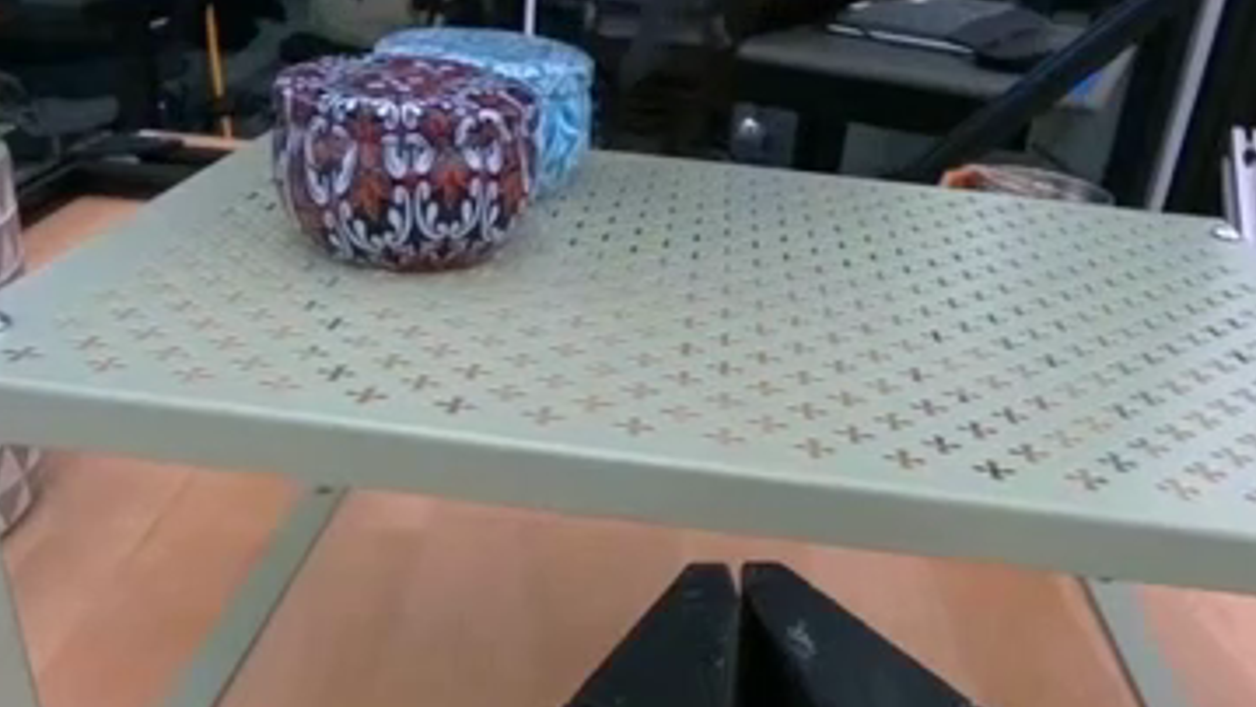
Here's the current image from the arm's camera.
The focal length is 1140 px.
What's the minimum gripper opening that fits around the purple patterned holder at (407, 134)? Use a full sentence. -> In reality, the purple patterned holder at (407, 134) is 5.7 centimetres wide.
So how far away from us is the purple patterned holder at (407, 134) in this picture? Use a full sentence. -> In this image, the depth of the purple patterned holder at (407, 134) is roughly 23.5 centimetres.
